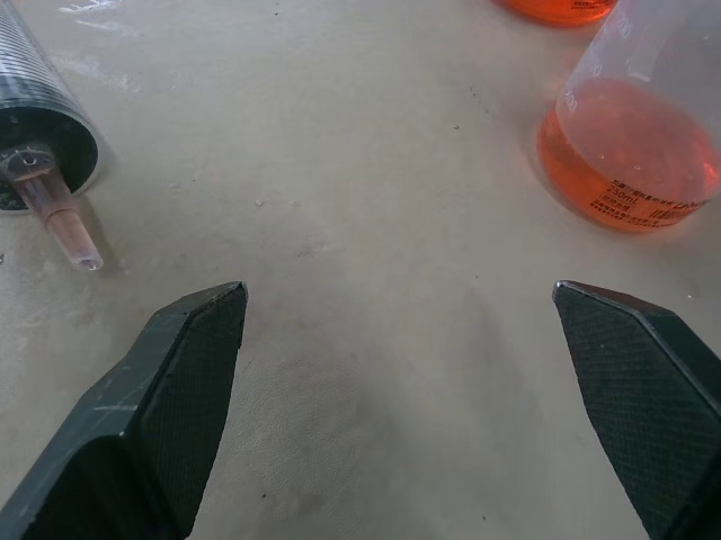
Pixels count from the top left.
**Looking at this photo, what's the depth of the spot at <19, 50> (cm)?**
12.9 cm.

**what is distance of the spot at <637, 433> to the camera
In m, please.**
0.070 m.

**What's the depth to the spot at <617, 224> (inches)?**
6.4 in.

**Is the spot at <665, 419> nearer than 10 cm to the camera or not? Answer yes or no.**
Yes.

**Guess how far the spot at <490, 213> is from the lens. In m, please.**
0.158 m.

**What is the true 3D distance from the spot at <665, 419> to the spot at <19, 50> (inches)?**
7.0 in.

